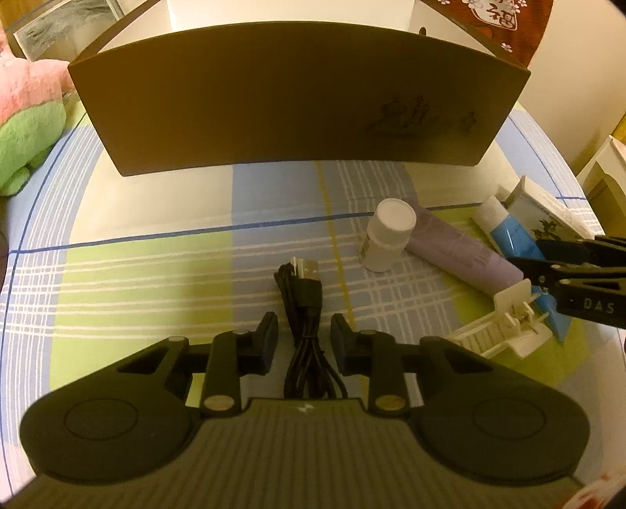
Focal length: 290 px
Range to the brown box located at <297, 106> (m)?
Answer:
0.184 meters
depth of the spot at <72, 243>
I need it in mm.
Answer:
185 millimeters
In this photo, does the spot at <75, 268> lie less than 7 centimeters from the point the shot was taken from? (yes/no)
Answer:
No
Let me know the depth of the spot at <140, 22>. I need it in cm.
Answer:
19.8 centimeters
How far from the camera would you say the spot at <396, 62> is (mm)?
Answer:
154 millimeters
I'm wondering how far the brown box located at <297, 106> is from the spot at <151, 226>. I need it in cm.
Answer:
13.8 centimeters
